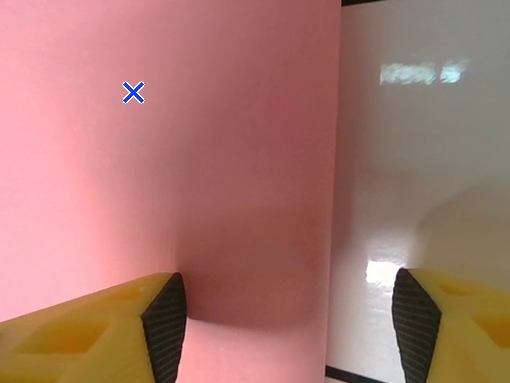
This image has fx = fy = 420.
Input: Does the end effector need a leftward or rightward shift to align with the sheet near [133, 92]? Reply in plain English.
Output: To reach the sheet near [133, 92], the hand has to go left.
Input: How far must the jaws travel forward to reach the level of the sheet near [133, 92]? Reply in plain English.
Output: The fingertips would draw even with the sheet near [133, 92] after a forward move of 0.035 m.
